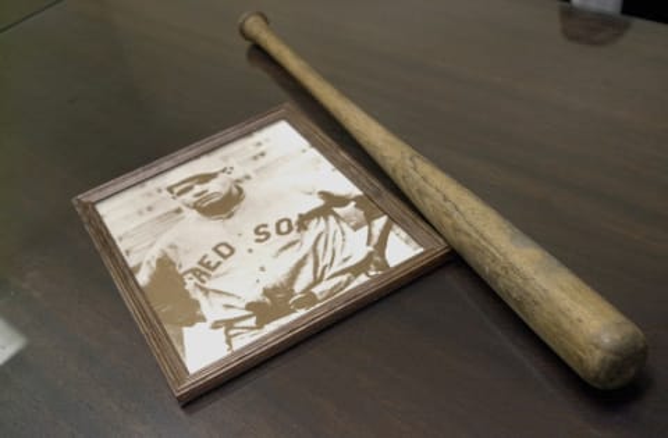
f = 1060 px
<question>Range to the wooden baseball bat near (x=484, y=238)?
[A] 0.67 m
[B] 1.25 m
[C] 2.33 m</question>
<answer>[B]</answer>
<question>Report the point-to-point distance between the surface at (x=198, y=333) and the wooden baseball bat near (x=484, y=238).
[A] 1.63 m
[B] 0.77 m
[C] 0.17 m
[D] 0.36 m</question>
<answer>[D]</answer>
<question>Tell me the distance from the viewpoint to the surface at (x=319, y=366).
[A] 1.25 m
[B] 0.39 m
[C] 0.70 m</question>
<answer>[A]</answer>
